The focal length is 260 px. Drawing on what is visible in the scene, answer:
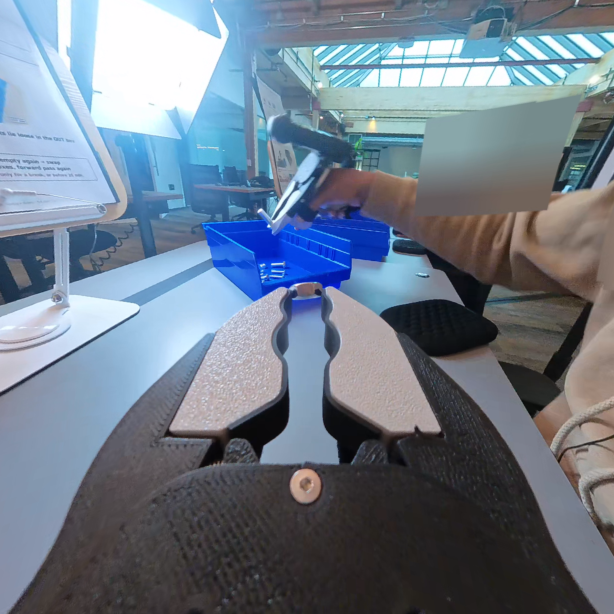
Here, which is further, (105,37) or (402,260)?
(402,260)

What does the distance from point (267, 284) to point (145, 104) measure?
1.745 ft

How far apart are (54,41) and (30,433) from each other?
2.046 ft

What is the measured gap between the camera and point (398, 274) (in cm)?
67.7

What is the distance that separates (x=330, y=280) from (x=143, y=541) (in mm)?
490

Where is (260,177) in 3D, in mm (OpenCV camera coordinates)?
(-705, -1976, 3943)

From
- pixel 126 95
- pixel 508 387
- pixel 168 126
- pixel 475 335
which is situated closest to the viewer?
pixel 508 387

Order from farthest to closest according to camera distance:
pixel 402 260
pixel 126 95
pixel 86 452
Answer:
1. pixel 402 260
2. pixel 126 95
3. pixel 86 452

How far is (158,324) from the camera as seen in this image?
15.76 inches

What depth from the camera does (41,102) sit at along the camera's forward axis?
0.322 meters

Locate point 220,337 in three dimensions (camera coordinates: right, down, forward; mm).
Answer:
(-31, 11, 93)

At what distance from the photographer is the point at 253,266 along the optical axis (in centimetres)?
43.1

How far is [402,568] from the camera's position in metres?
0.040

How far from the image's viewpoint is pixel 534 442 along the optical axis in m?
0.250

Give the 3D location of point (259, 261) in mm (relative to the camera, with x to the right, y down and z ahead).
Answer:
(-130, -126, 707)

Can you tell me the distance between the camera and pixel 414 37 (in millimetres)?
3841

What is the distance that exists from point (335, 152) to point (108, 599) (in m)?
0.464

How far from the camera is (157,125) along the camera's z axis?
1.941ft

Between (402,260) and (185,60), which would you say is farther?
(402,260)

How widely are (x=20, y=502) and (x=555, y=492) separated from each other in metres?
0.403

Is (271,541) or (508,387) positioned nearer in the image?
(271,541)

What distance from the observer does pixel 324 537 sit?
43 millimetres

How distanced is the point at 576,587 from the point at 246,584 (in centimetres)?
5.3
